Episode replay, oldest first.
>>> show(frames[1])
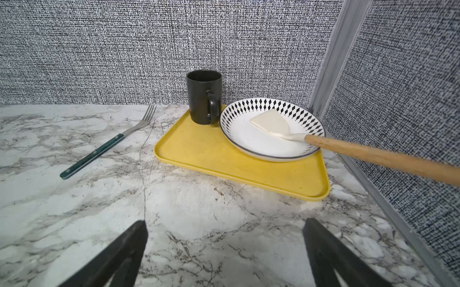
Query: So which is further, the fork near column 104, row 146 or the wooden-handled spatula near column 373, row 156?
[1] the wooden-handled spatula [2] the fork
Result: 2
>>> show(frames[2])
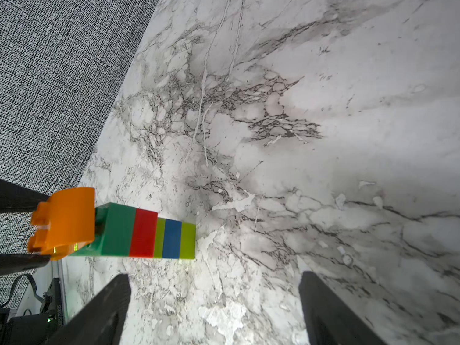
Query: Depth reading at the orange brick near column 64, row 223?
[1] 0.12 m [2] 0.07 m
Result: 1
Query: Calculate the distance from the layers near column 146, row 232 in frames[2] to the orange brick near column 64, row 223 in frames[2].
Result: 0.05 m.
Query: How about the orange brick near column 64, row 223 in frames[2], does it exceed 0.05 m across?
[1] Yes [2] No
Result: 2
